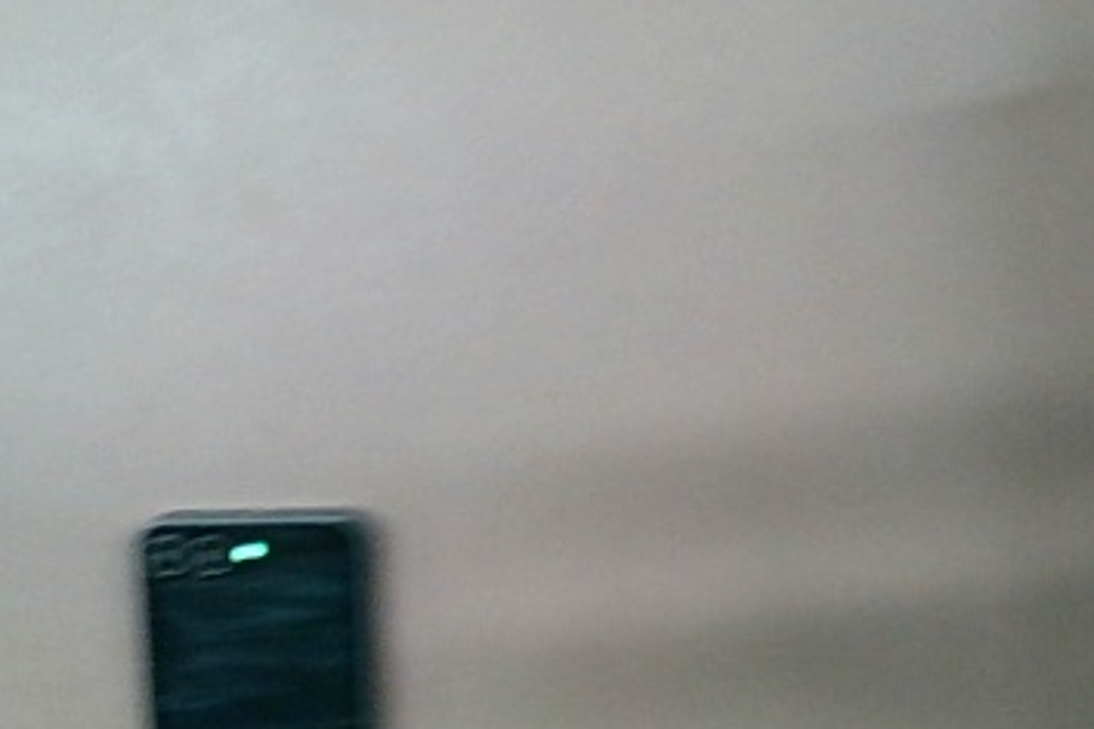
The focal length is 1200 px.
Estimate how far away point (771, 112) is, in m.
0.36
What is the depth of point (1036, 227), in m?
0.36
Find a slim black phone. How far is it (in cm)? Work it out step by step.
Position in the image: (261, 594)
Endpoints: (151, 645), (373, 641)
Span in the image = √((373 - 151)² + (645 - 641)²) = 222 px
True span ≈ 7.2 cm
Distance = focal length × true span / span in the image = 1200 × 7.2 / 222 = 38.9 cm
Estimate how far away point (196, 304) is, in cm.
37.3
